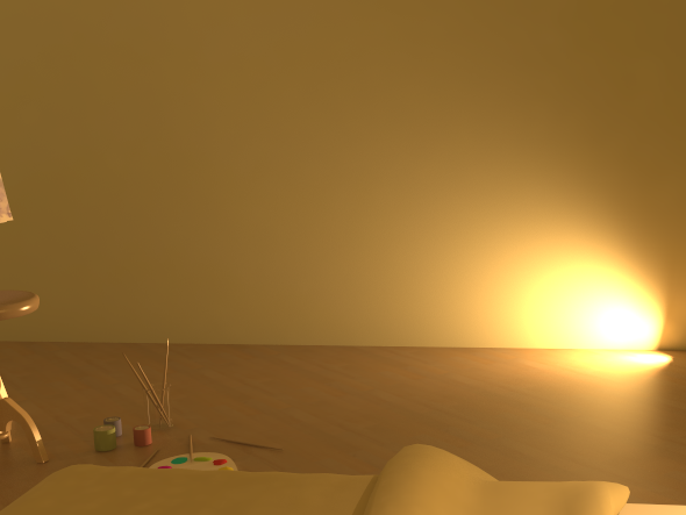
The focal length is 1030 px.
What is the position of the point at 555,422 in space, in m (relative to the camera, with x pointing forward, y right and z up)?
(3.68, 0.77, -0.60)

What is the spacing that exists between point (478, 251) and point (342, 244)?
0.65 m

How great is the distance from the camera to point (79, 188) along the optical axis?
5180 mm

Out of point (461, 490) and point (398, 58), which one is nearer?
point (461, 490)

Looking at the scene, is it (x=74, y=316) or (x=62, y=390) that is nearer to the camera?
(x=62, y=390)

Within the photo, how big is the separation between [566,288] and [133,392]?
78.1 inches

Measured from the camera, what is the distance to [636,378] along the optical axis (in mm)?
4204

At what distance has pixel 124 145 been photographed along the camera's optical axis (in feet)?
16.7

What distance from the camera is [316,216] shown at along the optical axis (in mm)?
4933

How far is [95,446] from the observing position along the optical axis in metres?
3.60

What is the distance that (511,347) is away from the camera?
4.81 m

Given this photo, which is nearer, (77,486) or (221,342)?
(77,486)

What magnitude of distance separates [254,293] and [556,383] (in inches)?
63.3

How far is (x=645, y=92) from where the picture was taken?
4.50 meters

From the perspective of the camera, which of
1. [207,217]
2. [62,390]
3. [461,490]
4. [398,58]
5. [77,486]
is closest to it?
[461,490]

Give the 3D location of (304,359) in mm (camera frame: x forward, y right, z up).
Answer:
(4754, -177, -471)

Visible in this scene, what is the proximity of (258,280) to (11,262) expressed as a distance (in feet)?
4.24

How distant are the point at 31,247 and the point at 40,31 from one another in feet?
3.45

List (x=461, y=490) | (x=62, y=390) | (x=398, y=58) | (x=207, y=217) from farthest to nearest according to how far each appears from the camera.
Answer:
(x=207, y=217)
(x=398, y=58)
(x=62, y=390)
(x=461, y=490)

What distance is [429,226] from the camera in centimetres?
481

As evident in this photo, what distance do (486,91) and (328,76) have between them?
74 cm

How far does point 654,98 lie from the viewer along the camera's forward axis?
4499 mm

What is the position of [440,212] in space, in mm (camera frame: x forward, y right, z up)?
(4794, 454, 211)
